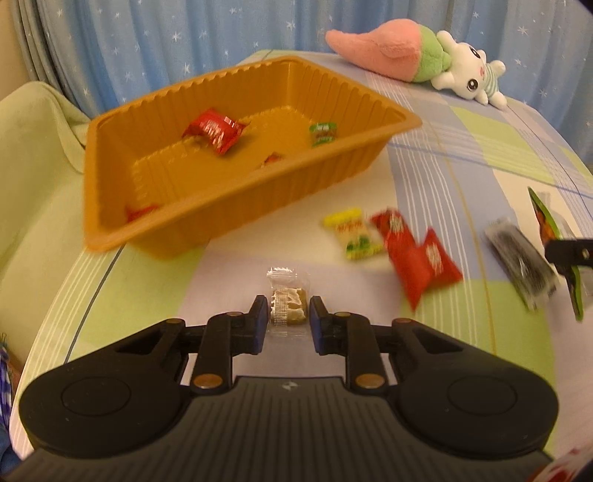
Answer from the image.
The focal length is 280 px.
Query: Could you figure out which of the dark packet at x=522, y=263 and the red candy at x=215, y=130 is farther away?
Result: The red candy
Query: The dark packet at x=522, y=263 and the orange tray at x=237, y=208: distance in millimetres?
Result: 229 millimeters
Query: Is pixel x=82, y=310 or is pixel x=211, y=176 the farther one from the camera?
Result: Pixel x=211, y=176
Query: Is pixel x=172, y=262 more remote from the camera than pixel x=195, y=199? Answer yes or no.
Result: Yes
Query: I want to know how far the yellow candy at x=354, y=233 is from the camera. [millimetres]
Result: 198 millimeters
